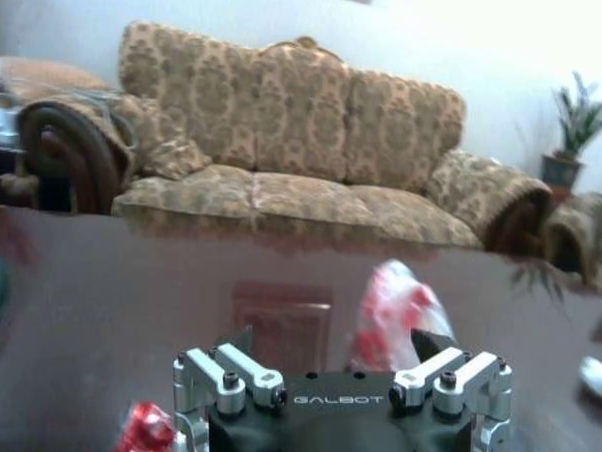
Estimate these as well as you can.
**How far from the camera would you say the spot at pixel (407, 294) is? Reply in plain English.**
The camera is 0.50 m from the spot at pixel (407, 294).

**what is distance of the spot at pixel (276, 124) to the camera
Reply in plain English.**
Estimated at 1.95 m.

**Distance of the spot at pixel (228, 95) from the lens? Reply in plain English.**
Maybe 1.89 m.

**For this image, determine the depth of the spot at pixel (152, 108). Reply in plain English.**
Approximately 1.58 m.

**Tell me the distance between the spot at pixel (544, 47) and the spot at pixel (228, 95). Reply in plain English.**
My estimate is 2.36 m.

**What's the depth of the spot at pixel (544, 47) in this frame? Reply in plain English.**
It's about 2.39 m away.

**What is the depth value of the spot at pixel (45, 201)? Reply in plain English.**
Its depth is about 1.36 m.

**Compute the norm of the vector from the spot at pixel (595, 90) to the spot at pixel (152, 108). Reply in plain English.**
I'd say 3.25 m.

